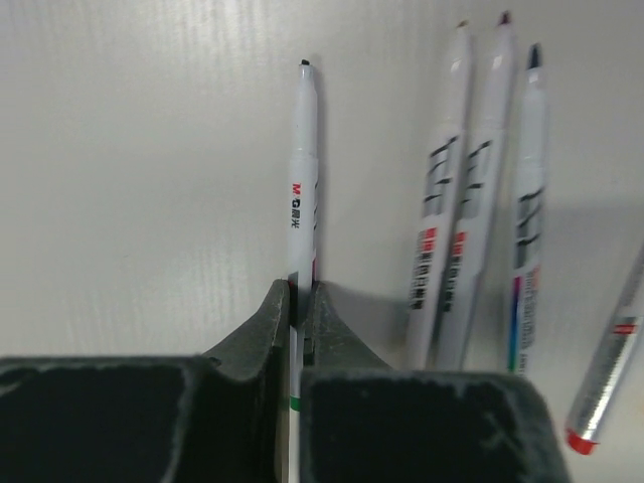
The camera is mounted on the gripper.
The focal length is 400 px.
### Could you check if the table at (151, 181) is closer to the camera than 20 centimetres? (yes/no)
yes

### How far apart are the point at (399, 143) and the table at (151, 181) in real space, point to point?
roughly 9.1 centimetres

### How much further away from here is the point at (239, 264) than the point at (545, 81)?
Approximately 3.0 centimetres.

### I'd like the distance from the camera to the point at (622, 253).
About 13.1 centimetres from the camera.

### Quick one: depth of the point at (535, 152)?
Approximately 12.2 centimetres.

